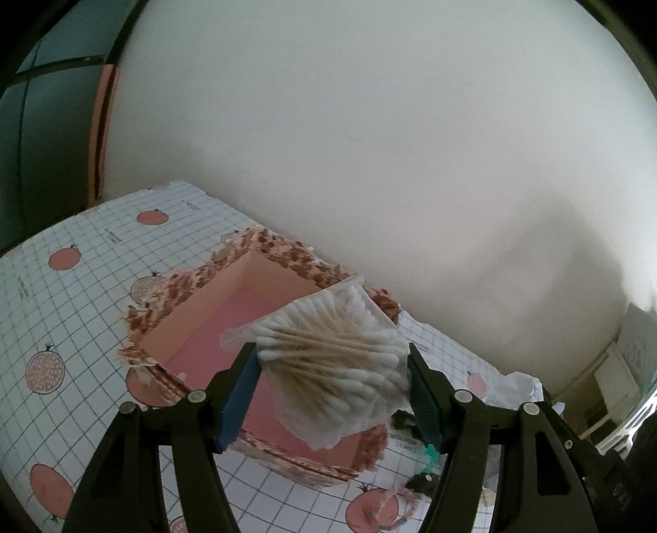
is pixel x=427, y=146 closer than 7 inches to the camera
Yes or no?
no
What depth does the camera see pixel x=296, y=167 at? In inches, please.
21.3
Please report the distance between the lens and pixel x=328, y=269. In inches, please.
13.3
How far away from the viewer does pixel x=171, y=370 sit? In inches, please.
9.5
What's the distance to pixel x=327, y=254 from the camera position? In inches, please.
24.1
